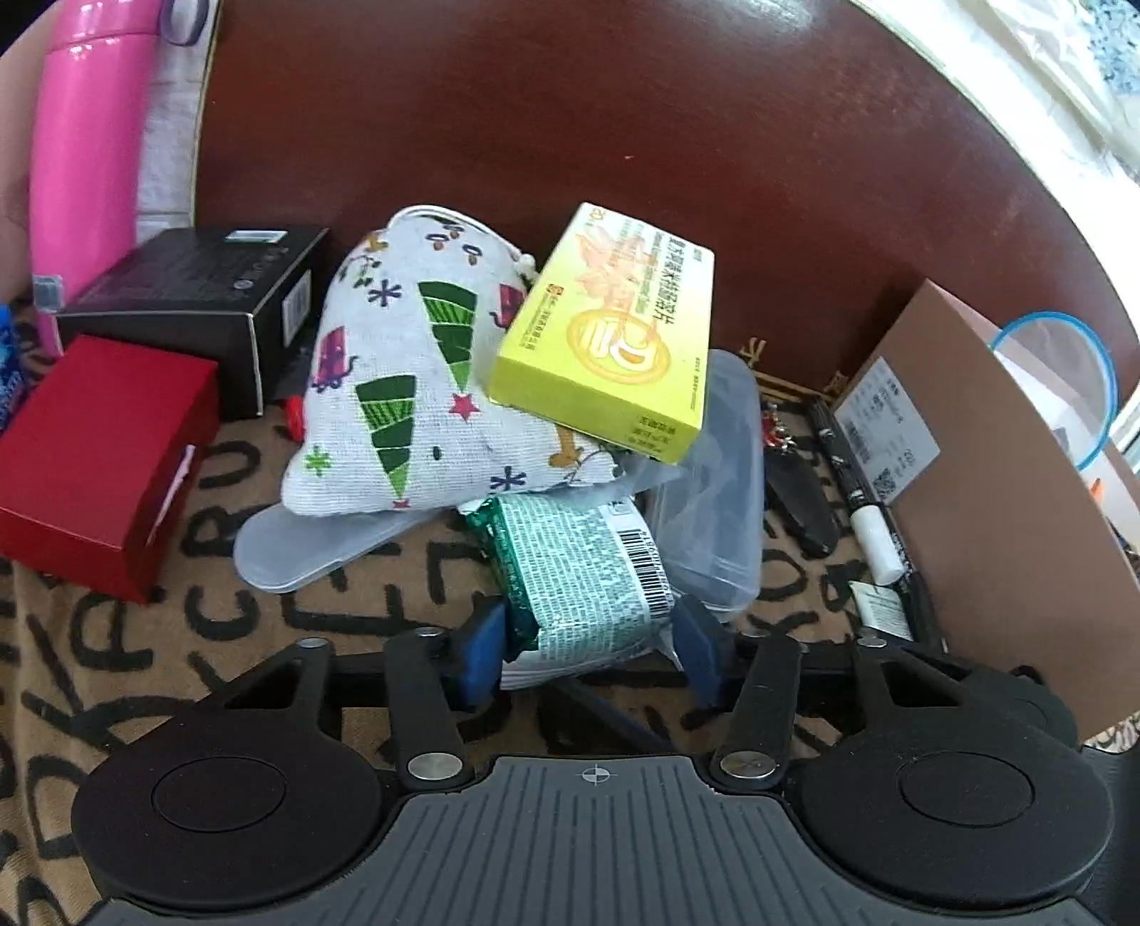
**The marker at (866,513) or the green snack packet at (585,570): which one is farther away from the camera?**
The marker sits farther back.

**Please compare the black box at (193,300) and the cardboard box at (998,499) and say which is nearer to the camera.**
The black box, by the look of it.

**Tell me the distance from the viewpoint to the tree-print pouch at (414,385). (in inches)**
About 6.2 inches from the camera.

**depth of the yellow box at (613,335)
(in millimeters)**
Its depth is about 173 millimeters.

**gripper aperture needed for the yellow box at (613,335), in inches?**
Something like 2.6 inches.

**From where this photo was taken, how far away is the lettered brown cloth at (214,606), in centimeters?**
Looks like 12.7 centimeters.

